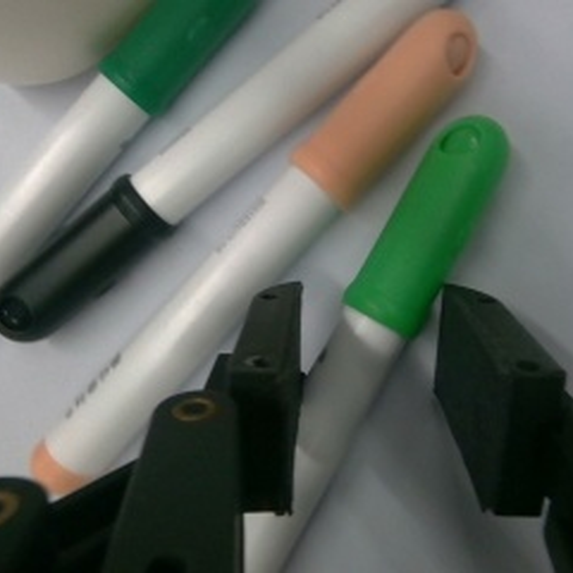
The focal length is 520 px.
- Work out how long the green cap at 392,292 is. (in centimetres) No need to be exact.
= 5
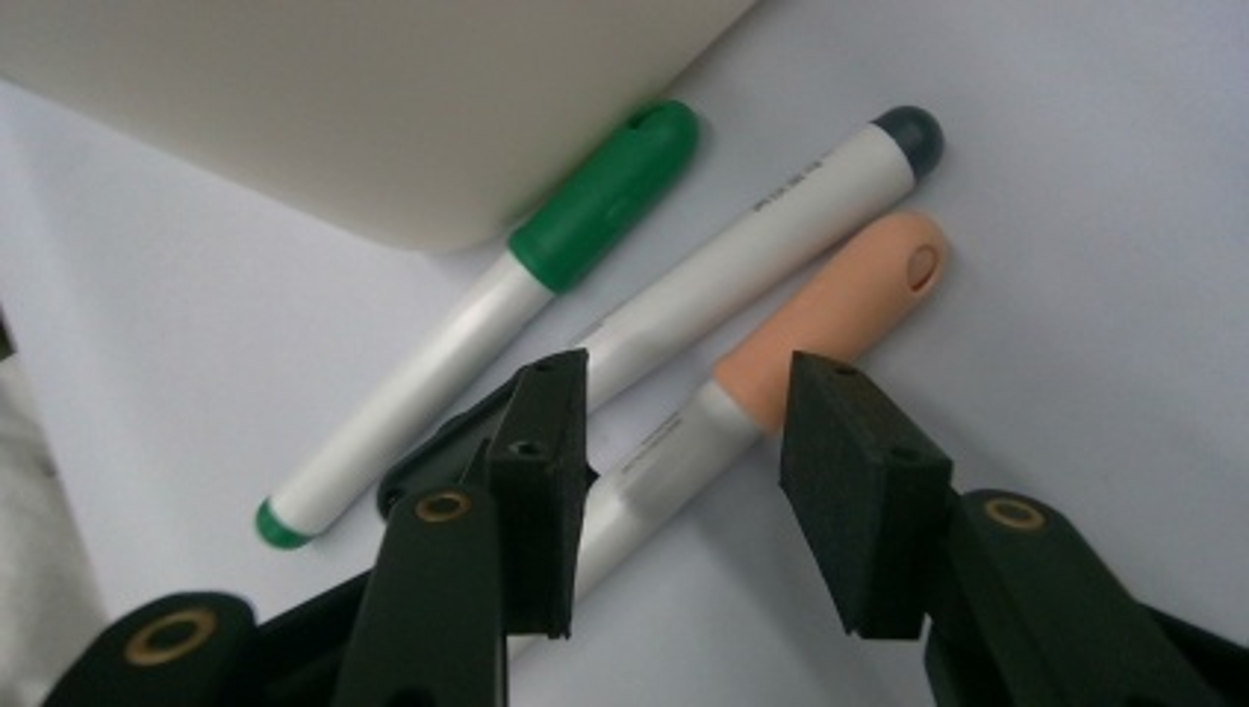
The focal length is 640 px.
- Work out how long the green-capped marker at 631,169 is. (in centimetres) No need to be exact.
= 13
